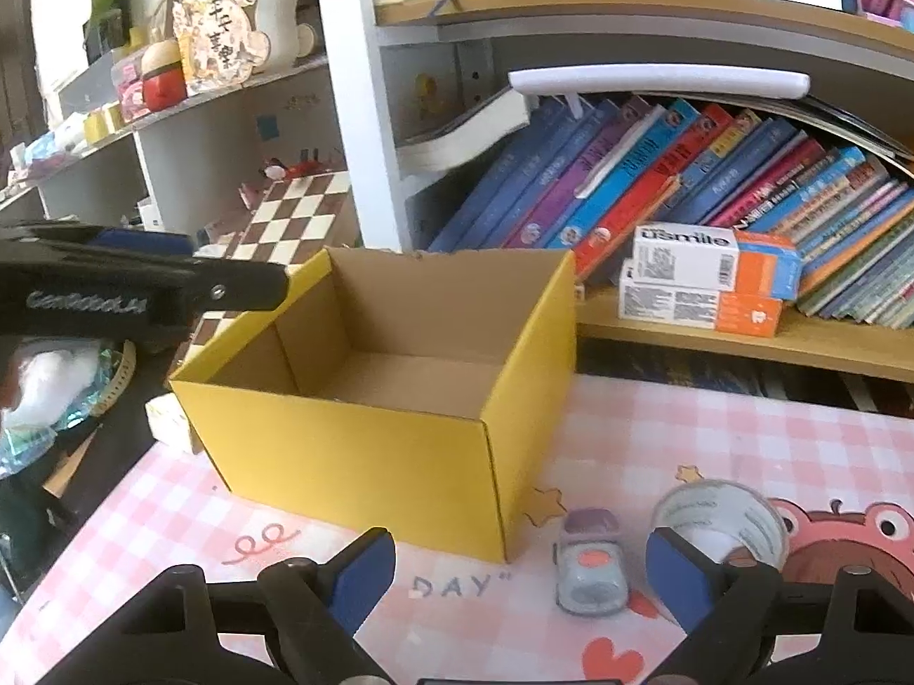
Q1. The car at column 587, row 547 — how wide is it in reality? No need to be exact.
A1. 4 cm

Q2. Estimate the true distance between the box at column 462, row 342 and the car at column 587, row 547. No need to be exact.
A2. 26 cm

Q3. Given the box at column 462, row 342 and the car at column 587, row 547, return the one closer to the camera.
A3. the car

